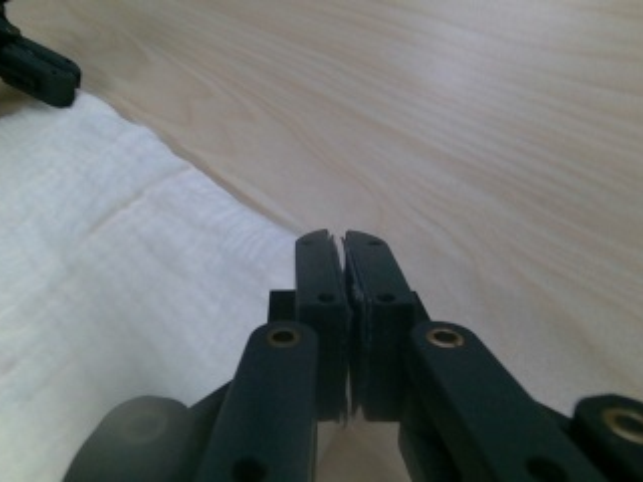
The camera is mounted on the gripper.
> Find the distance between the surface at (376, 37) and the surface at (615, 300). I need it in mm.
174mm
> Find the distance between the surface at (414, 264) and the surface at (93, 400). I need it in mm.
117mm
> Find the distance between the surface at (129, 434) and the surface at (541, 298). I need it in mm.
121mm
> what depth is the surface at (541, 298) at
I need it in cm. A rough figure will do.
13cm
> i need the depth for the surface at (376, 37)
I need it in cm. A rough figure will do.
23cm
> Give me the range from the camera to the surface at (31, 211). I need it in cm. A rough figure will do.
21cm
